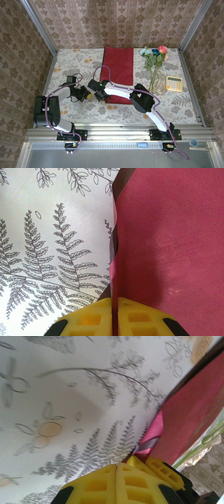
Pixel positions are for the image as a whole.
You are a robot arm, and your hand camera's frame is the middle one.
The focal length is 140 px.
claw alignment to the paper seen at column 168, row 231: 3.2 centimeters to the right, 4.8 centimeters up
the paper seen at column 168, row 231 ahead of fingertips along the tool axis: 0.9 centimeters
